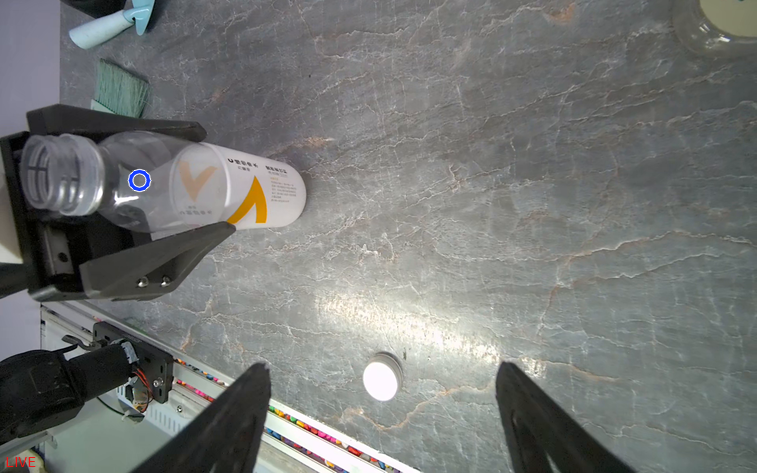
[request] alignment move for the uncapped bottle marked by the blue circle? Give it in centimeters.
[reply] 13.5 to the left; 4.5 up
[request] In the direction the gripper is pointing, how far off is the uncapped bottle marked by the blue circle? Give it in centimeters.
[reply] 7.9
